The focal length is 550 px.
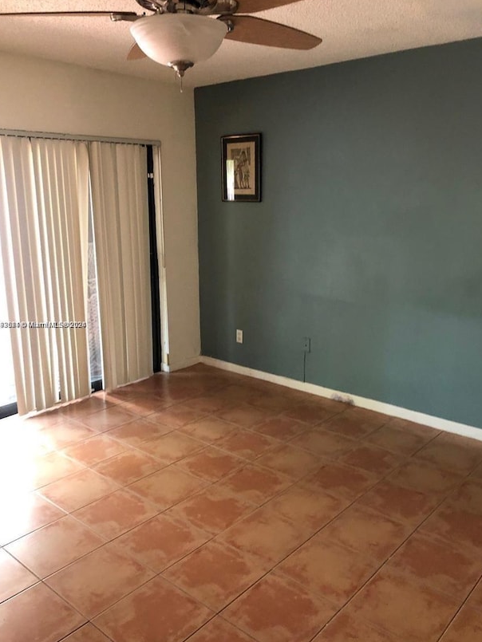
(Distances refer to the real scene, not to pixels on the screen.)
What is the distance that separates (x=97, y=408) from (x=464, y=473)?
2.35 metres

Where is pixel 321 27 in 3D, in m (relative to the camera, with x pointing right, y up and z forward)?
(0.40, 1.45, 2.74)

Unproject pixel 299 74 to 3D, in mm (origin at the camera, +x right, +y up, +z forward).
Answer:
(392, 1647, 3708)

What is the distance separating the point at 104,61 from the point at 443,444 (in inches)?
122

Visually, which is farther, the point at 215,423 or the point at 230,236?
the point at 230,236

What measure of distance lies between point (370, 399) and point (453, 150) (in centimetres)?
166

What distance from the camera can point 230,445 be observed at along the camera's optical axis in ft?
10.7

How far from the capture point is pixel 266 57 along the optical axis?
335 centimetres

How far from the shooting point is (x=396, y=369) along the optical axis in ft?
11.8

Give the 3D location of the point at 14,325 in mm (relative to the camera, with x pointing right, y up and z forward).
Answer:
(-1421, -30, 3462)

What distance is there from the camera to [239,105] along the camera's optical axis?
4.08m

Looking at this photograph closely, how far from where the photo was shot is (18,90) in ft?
10.8

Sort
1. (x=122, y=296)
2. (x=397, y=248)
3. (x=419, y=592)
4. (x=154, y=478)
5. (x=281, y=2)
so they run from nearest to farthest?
(x=281, y=2), (x=419, y=592), (x=154, y=478), (x=397, y=248), (x=122, y=296)

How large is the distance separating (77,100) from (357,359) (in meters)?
2.52

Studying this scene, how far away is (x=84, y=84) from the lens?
362 cm

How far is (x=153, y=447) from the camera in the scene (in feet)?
10.6

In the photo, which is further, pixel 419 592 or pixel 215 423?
pixel 215 423

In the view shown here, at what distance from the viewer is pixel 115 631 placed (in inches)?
74.9

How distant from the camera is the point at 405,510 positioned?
2611 millimetres

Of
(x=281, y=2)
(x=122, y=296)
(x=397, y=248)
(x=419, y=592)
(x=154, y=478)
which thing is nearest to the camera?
(x=281, y=2)

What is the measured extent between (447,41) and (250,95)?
4.70ft

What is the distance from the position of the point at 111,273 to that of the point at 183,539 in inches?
85.4

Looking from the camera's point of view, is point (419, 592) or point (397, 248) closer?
point (419, 592)
